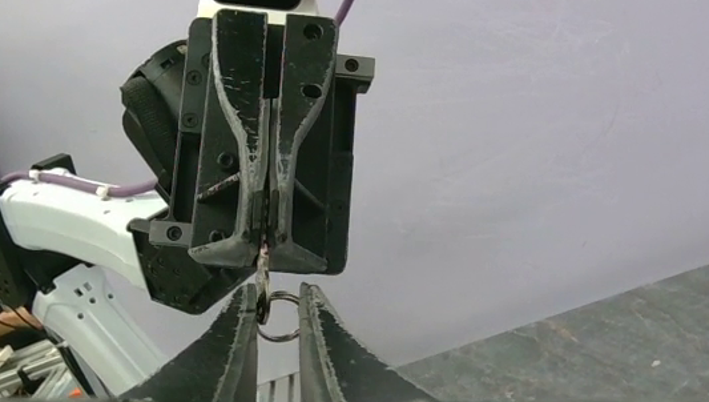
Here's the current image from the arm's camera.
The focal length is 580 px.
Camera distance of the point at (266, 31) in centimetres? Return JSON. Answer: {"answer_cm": 22.9}
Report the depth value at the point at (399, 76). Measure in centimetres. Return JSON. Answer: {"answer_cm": 75.2}
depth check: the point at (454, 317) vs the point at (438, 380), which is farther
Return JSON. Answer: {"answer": "point at (454, 317)"}
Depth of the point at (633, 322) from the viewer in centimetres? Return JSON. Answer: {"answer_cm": 70.5}
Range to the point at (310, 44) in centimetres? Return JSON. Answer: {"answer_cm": 22.4}
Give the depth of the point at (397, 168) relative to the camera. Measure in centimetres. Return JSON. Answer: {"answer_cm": 78.2}
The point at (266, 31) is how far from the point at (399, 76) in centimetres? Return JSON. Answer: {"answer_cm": 53.8}
